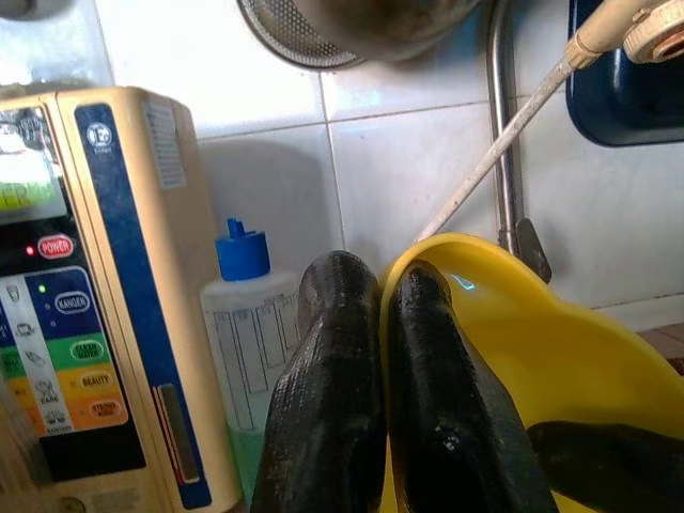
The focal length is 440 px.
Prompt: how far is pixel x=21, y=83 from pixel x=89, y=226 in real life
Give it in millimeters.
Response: Just about 262 mm.

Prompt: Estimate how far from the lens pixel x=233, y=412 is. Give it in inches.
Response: Somewhere near 10.2 in.

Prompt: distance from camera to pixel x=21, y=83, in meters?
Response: Estimated at 0.391 m.

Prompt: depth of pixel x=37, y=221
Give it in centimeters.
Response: I'd say 23.1 cm.

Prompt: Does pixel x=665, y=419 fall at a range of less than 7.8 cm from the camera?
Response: no

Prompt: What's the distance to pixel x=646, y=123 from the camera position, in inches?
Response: Roughly 16.3 in from the viewpoint.

